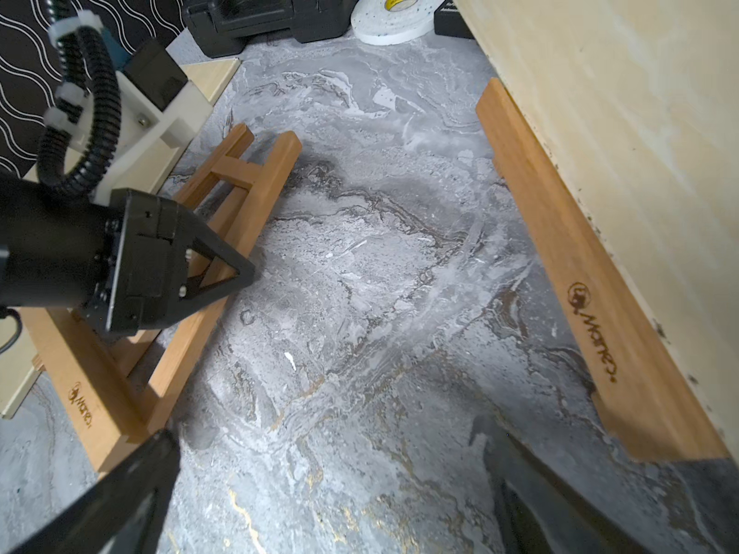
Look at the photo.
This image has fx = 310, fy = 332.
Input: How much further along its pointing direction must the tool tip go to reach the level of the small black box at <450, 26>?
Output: 31.8 centimetres
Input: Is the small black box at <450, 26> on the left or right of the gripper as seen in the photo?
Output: Right
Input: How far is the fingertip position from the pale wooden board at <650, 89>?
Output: 16.3 centimetres
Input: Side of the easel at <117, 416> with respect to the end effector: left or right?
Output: Left
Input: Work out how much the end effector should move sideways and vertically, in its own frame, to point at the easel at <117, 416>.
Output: Left: 12.6 centimetres, then down: 6.3 centimetres
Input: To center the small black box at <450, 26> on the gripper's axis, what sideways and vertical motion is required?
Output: Right: 11.5 centimetres, then up: 15.4 centimetres
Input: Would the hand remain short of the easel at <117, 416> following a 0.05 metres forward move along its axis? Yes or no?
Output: Yes
